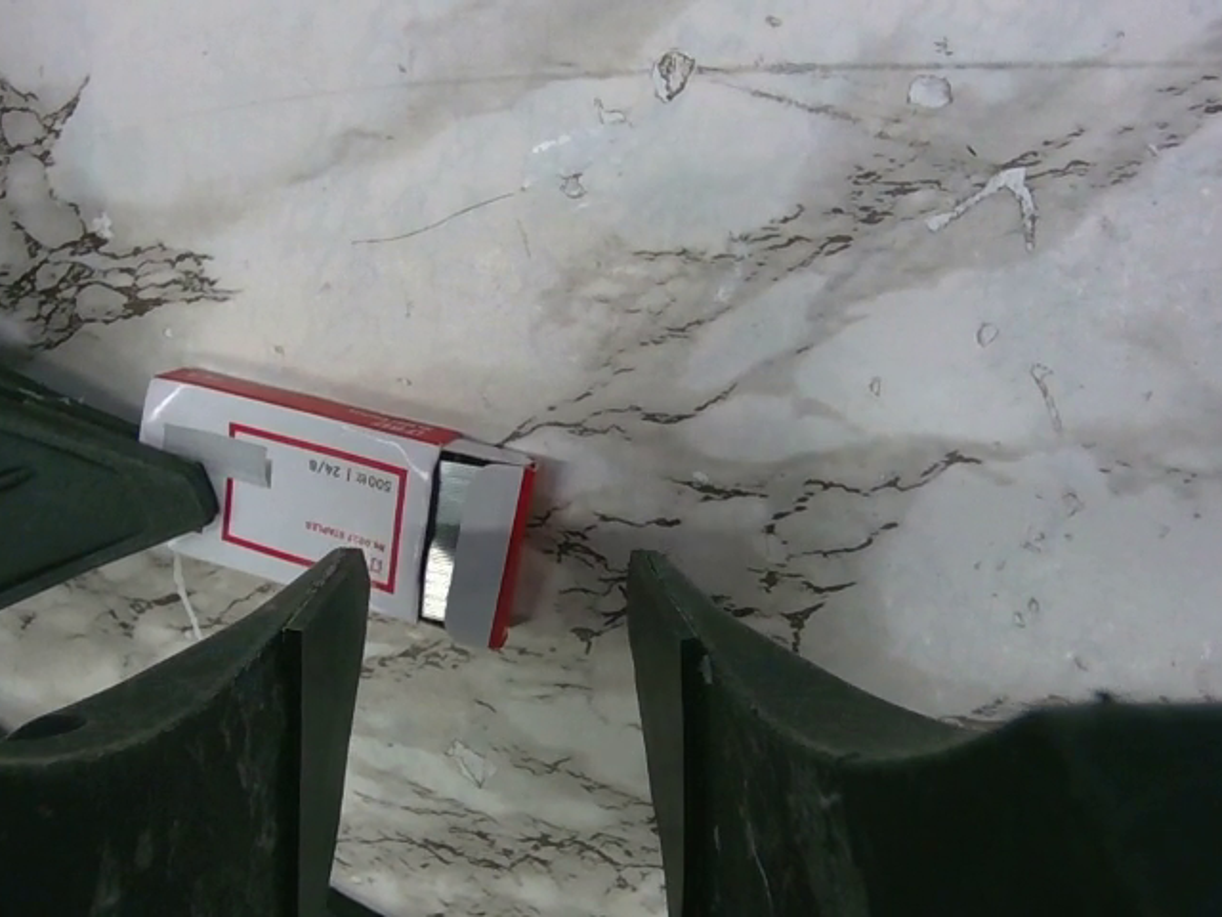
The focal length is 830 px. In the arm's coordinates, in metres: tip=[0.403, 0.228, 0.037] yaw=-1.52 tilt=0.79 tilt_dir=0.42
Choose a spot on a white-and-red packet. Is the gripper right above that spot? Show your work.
White-and-red packet: pixel (337, 476)
Where the gripper would land: (528, 549)
Offset right in the image ≈ -0.039 m
Offset up in the image ≈ 0.013 m
Image right, in the arm's axes = (cos(yaw), sin(yaw)) = (cos(-1.52), sin(-1.52)) = (0.051, -0.999)
Image up, in the arm's axes = (-sin(yaw), cos(yaw)) = (0.999, 0.051)
Move = offset right * image right + offset up * image up = -0.039 * (0.051, -0.999) + 0.013 * (0.999, 0.051) = (0.011, 0.040) m
Goal = tip + move = (0.403, 0.228) + (0.011, 0.040) = (0.414, 0.268) m
Length of the move = sqrt(0.011^2 + 0.040^2) = 0.041 m
Lined up (within 0.02 m)? 0.041 >= 0.02, so no
